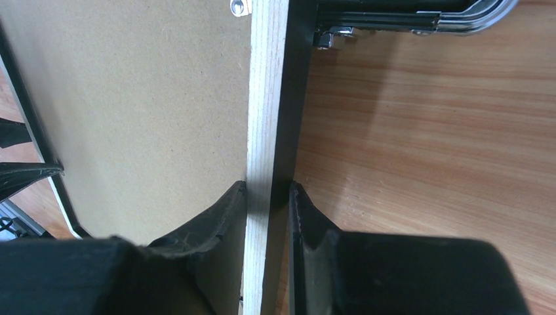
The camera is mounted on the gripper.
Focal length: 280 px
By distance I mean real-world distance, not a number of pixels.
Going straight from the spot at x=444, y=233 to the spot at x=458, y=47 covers 0.090 m.
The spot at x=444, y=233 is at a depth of 0.143 m.
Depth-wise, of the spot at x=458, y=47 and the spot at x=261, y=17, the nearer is the spot at x=261, y=17.
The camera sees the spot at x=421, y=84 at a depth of 0.130 m.
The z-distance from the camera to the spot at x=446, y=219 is 0.141 m.
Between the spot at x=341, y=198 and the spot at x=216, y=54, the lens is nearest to the spot at x=216, y=54.
